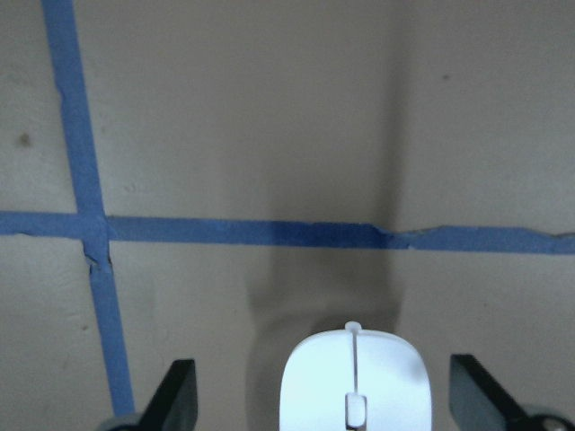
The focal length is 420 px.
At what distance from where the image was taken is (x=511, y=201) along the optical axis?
0.14 metres

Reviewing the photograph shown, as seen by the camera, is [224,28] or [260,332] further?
[260,332]

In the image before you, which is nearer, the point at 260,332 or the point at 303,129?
the point at 303,129

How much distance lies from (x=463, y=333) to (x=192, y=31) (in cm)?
14.7

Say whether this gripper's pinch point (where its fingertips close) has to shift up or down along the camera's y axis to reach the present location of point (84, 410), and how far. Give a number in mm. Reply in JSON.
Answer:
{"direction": "down", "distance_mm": 31}

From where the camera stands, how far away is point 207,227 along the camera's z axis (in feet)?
0.50

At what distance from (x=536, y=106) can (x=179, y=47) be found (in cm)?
11.5

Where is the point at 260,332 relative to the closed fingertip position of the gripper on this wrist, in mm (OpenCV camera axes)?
(-24, -10, 8)

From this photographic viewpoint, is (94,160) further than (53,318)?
No

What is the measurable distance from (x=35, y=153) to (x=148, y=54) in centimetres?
5.5

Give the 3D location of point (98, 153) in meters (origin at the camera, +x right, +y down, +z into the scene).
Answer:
(-0.066, -0.021, 0.145)

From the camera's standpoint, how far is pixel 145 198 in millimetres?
150

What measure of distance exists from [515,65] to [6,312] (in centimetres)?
20.9

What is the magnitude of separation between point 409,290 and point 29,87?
151 millimetres

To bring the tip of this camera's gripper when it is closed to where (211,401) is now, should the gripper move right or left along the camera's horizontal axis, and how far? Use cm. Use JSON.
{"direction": "left", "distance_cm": 4.6}

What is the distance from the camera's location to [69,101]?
139 millimetres

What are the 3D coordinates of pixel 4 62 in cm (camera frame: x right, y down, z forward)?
(-9.3, -5.0, 13.5)

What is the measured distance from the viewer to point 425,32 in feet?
0.42

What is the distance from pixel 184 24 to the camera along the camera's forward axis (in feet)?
0.42

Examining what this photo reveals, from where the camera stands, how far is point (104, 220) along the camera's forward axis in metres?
0.15

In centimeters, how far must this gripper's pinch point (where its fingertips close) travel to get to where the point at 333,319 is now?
1.8

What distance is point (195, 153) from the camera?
0.471ft

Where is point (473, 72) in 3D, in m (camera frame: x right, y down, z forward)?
(0.057, -0.045, 0.130)

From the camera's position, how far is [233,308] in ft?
0.54

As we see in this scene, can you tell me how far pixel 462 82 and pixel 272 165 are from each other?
0.217ft
